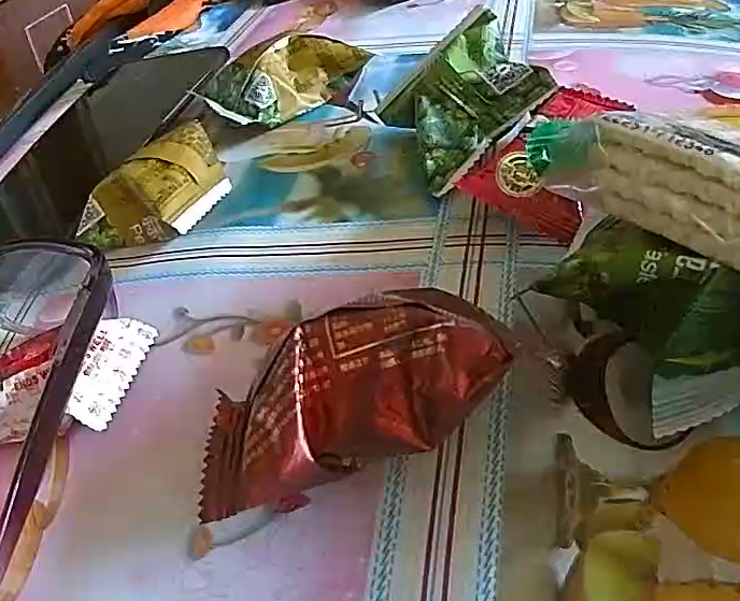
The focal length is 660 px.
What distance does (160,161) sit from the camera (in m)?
0.196

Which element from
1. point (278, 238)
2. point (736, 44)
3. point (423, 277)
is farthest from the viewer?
point (736, 44)

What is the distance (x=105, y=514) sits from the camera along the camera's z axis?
0.142 meters

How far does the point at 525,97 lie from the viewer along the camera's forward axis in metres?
0.182

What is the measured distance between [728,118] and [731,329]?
89mm

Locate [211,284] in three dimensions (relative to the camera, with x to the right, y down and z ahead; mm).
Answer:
(-47, -6, 191)

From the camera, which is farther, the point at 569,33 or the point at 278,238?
the point at 569,33

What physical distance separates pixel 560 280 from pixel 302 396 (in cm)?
5.8

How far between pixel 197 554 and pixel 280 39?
0.197 m

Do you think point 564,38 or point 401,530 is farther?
point 564,38

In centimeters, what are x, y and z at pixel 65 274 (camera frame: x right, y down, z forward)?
(-8.6, -1.0, 17.2)

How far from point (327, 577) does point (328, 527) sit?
0.011 meters

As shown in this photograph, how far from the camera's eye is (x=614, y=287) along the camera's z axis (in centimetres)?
12.6

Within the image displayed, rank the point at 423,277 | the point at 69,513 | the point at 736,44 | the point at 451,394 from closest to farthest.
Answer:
the point at 451,394, the point at 69,513, the point at 423,277, the point at 736,44

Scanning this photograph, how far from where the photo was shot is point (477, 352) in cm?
10.8

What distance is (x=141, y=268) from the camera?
0.674 ft

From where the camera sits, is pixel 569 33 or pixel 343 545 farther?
pixel 569 33

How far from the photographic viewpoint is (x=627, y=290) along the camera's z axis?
124 millimetres

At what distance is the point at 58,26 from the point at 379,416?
1.403 meters

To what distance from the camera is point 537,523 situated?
0.387 ft

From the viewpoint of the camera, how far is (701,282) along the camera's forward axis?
0.113m

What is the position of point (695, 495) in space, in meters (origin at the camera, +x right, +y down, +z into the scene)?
(0.063, 0.038, 0.114)

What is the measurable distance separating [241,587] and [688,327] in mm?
102
